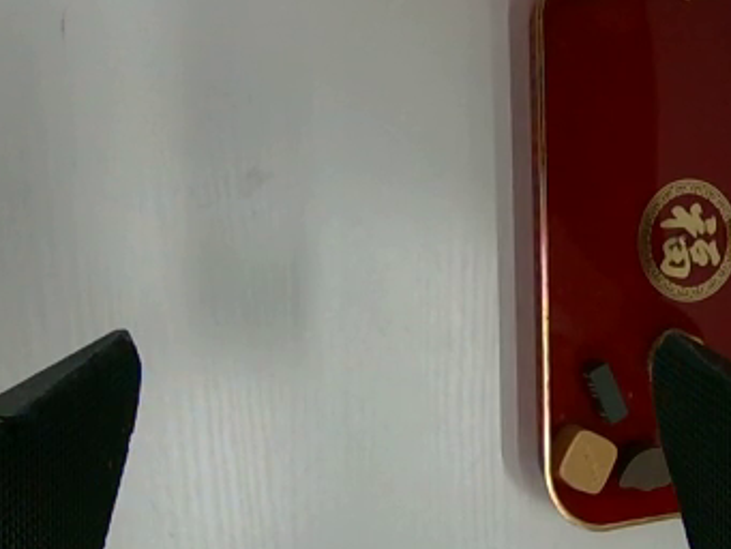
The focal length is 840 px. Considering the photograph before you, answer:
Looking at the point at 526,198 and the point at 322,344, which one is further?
the point at 526,198

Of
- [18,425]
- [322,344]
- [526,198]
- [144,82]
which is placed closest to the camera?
[18,425]

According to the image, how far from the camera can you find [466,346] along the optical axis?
1.137ft

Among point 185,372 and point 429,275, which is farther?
point 429,275

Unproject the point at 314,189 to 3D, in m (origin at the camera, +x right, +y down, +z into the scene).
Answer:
(-0.019, -0.033, 0.324)

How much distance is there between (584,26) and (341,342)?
168 mm

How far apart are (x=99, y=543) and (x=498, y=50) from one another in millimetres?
267

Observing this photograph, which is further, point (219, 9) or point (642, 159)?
point (642, 159)

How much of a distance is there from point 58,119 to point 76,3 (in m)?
0.04

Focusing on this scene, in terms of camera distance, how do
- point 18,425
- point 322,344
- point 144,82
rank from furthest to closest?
point 322,344
point 144,82
point 18,425

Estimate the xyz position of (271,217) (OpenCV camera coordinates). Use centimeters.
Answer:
(-3.5, -2.2, 32.0)

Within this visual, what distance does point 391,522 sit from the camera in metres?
0.34

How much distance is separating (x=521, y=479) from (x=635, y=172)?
0.466ft

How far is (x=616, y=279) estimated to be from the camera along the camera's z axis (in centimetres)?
36.3

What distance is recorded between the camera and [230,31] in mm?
312

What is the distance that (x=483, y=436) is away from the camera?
351 mm

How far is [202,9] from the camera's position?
30.9cm

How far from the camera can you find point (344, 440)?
13.15 inches

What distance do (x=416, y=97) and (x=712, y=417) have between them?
0.23 m

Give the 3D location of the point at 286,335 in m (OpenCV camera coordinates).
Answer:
(-0.030, 0.023, 0.325)

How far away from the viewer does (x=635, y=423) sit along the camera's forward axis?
368 mm

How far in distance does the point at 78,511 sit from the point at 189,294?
0.627 feet

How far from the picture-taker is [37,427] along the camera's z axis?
112mm
